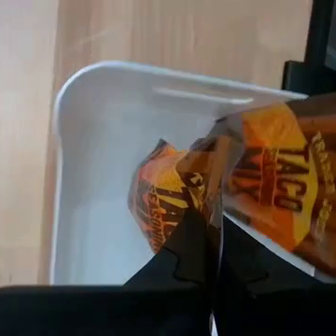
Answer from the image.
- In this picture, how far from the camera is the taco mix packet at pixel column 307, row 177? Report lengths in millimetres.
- 143 mm
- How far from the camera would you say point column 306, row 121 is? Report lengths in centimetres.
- 14.4 cm
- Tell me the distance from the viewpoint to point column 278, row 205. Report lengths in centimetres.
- 15.8 cm
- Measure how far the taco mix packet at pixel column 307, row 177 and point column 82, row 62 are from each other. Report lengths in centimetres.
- 15.0 cm
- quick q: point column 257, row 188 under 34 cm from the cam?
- yes
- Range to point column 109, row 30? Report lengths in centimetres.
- 19.7 cm
